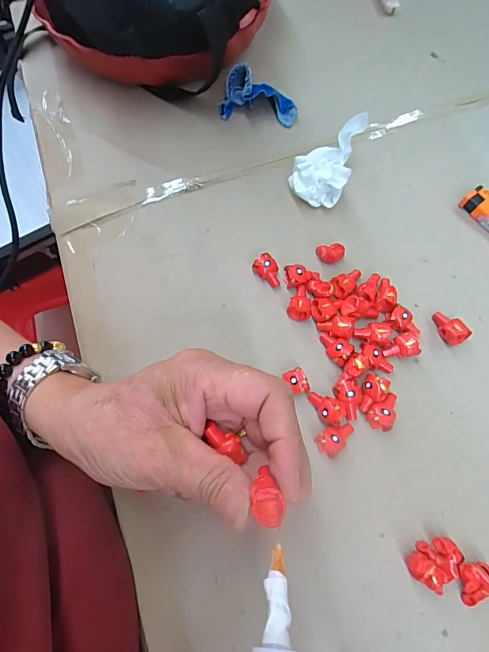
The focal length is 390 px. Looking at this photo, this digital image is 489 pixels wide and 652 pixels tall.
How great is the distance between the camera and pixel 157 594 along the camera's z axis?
23.1 cm

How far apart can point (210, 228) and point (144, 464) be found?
207mm

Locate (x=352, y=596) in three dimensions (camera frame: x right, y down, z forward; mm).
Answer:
(62, 156, 223)

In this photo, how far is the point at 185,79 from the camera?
371 mm

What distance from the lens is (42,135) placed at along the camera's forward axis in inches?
14.40

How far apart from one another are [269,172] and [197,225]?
8.1 centimetres

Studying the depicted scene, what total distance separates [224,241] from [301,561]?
23.1 cm

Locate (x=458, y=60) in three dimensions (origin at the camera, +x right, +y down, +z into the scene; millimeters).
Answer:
(218, -270, 397)

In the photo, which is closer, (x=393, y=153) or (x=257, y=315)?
(x=257, y=315)

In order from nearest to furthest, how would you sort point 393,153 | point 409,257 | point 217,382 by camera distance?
point 217,382 < point 409,257 < point 393,153

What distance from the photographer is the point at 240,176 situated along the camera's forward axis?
335mm

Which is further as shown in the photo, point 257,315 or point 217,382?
point 257,315

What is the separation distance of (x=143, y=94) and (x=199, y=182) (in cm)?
13.0

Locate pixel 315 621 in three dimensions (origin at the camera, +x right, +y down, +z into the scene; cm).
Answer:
(4.0, 16.7, 21.9)

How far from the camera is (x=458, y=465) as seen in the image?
251 millimetres

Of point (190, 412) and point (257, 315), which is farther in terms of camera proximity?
point (257, 315)

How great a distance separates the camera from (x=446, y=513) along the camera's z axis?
240 mm

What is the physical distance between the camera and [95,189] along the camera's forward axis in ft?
1.103

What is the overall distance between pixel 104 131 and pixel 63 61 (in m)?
0.102

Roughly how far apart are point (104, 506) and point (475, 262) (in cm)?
32.2

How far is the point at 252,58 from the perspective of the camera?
45.0 cm

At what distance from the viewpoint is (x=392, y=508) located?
243mm

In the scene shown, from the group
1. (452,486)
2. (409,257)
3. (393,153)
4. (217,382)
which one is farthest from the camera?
(393,153)
